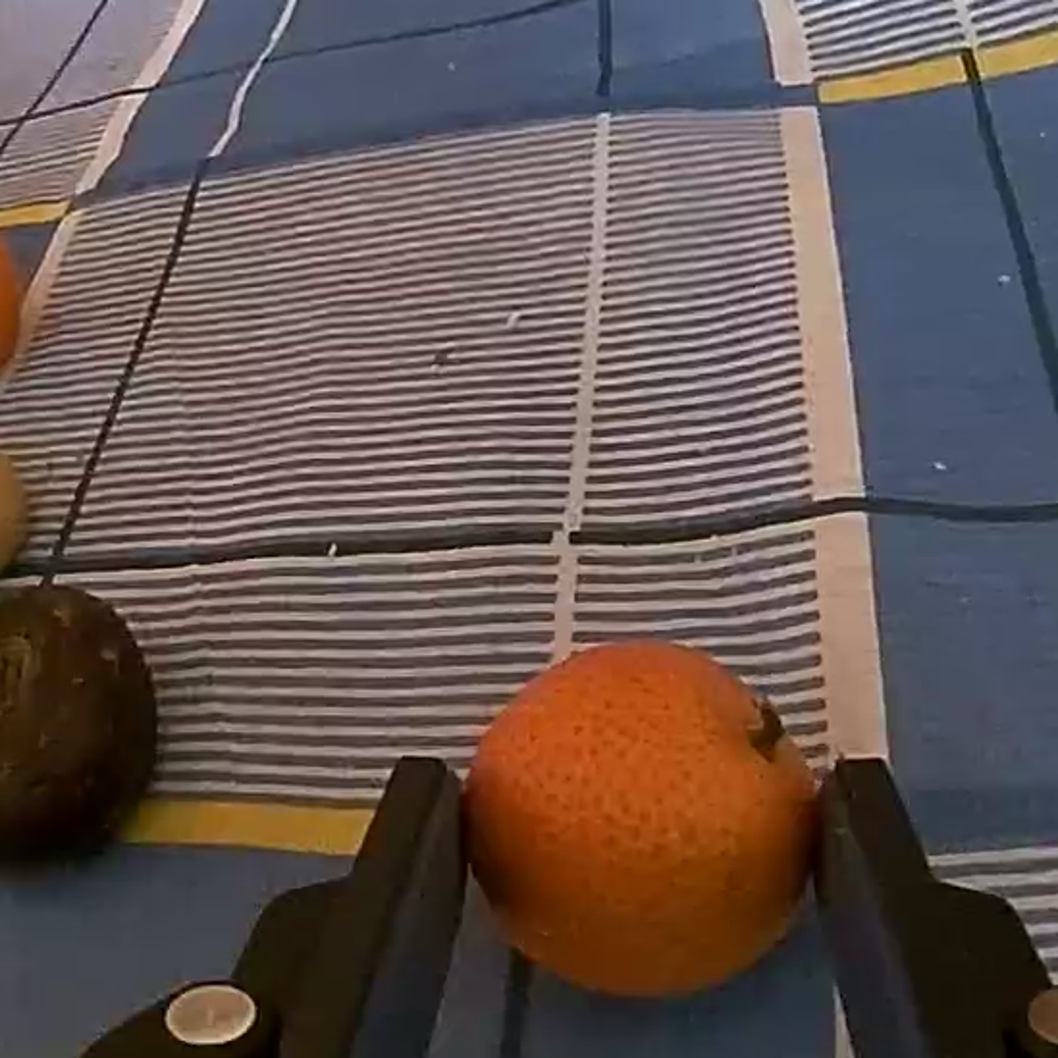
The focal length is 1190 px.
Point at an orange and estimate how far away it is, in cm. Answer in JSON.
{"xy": [636, 802], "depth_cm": 10.9}
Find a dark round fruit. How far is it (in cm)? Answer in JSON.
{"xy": [26, 733], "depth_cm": 14.3}
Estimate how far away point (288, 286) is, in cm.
22.7
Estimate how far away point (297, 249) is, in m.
0.234
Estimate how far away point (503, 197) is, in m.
0.231
